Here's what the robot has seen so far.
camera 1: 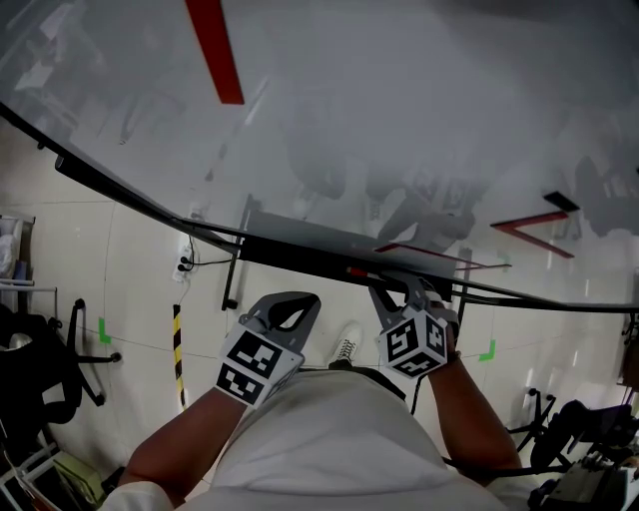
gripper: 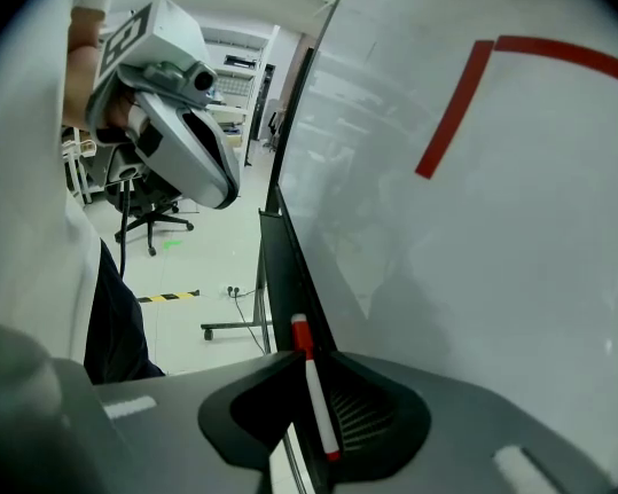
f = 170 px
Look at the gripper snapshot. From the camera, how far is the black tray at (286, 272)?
20.6cm
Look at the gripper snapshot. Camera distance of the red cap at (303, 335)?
13.9cm
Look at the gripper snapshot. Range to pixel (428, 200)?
7.0cm
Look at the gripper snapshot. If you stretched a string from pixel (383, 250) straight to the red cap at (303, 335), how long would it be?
10.0cm
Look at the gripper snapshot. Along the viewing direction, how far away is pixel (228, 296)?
98.5cm
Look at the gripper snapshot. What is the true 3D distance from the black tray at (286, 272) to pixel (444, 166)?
18.1cm
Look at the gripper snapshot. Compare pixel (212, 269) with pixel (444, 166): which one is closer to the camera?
Pixel (444, 166)
